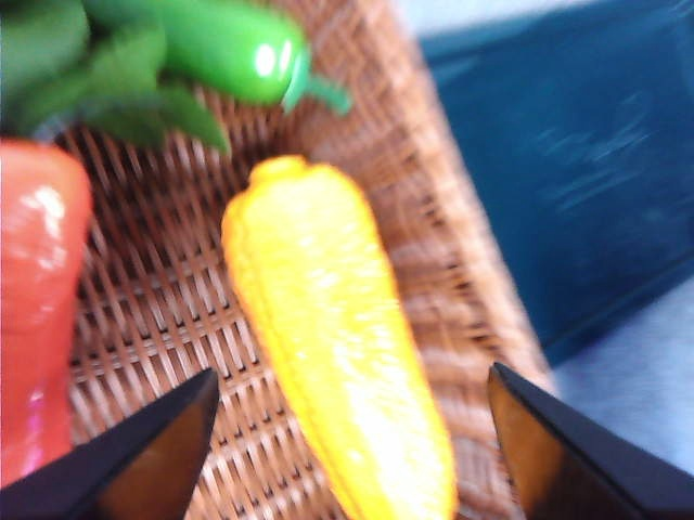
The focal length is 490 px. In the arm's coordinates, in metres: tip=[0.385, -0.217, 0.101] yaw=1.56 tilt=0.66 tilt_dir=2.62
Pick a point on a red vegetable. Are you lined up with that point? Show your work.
Red vegetable: pixel (33, 303)
Spot straight below the gripper: (331, 376)
Offset right in the image ~ -0.078 m
Offset up in the image ~ 0.020 m
Image right, in the arm's axes = (cos(yaw), sin(yaw)) = (cos(1.56), sin(1.56)) = (0.011, 1.000)
Image up, in the arm's axes = (-sin(yaw), cos(yaw)) = (-1.000, 0.011)
Move = offset right * image right + offset up * image up = -0.078 * (0.011, 1.000) + 0.020 * (-1.000, 0.011) = (-0.021, -0.078) m
Goal = tip + move = (0.385, -0.217) + (-0.021, -0.078) = (0.364, -0.295) m
Distance to move = sqrt((-0.021)**2 + (-0.078)**2) = 0.081 m
Lined up (within 0.02 m)? 0.081 >= 0.02, so no
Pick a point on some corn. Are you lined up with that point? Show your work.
Corn: pixel (335, 369)
Spot straight below the gripper: (331, 376)
Offset right in the image ~ 0.001 m
Offset up in the image ~ 0.002 m
Image right, in the arm's axes = (cos(yaw), sin(yaw)) = (cos(1.56), sin(1.56)) = (0.011, 1.000)
Image up, in the arm's axes = (-sin(yaw), cos(yaw)) = (-1.000, 0.011)
Move = offset right * image right + offset up * image up = 0.001 * (0.011, 1.000) + 0.002 * (-1.000, 0.011) = (-0.002, 0.001) m
Goal = tip + move = (0.385, -0.217) + (-0.002, 0.001) = (0.383, -0.216) m
Distance to move = sqrt((-0.002)**2 + 0.001**2) = 0.002 m
Lined up (within 0.02 m)? 0.002 < 0.02, so yes
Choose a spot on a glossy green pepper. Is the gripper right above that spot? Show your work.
Glossy green pepper: pixel (222, 43)
Spot straight below the gripper: (331, 376)
Offset right in the image ~ -0.035 m
Offset up in the image ~ 0.101 m
Image right, in the arm's axes = (cos(yaw), sin(yaw)) = (cos(1.56), sin(1.56)) = (0.011, 1.000)
Image up, in the arm's axes = (-sin(yaw), cos(yaw)) = (-1.000, 0.011)
Move = offset right * image right + offset up * image up = -0.035 * (0.011, 1.000) + 0.101 * (-1.000, 0.011) = (-0.101, -0.034) m
Goal = tip + move = (0.385, -0.217) + (-0.101, -0.034) = (0.284, -0.251) m
Distance to move = sqrt((-0.101)**2 + (-0.034)**2) = 0.107 m
Lined up (within 0.02 m)? 0.107 >= 0.02, so no
